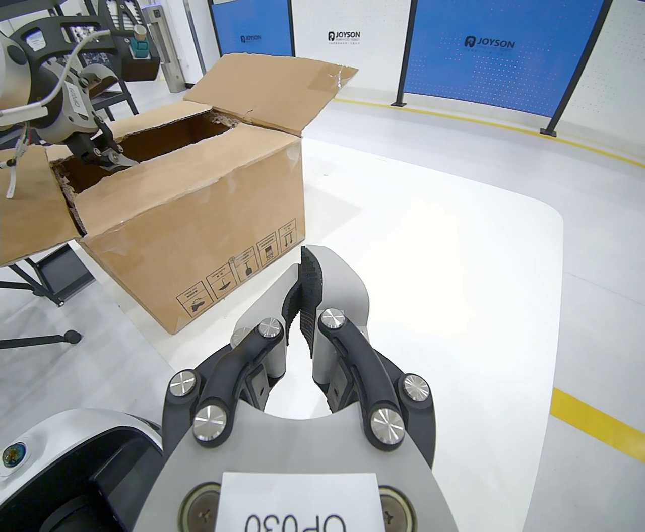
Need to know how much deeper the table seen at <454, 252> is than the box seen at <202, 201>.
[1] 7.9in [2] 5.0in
2
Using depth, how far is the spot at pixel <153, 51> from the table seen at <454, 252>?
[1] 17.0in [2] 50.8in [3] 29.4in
1
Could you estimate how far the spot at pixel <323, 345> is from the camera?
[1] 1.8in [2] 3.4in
2
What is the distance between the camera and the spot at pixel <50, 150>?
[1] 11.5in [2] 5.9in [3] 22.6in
1
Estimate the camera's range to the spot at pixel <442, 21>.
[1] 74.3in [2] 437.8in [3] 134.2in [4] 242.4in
1
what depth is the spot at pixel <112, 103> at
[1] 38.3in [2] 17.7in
1
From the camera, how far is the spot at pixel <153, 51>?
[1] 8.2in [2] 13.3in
1
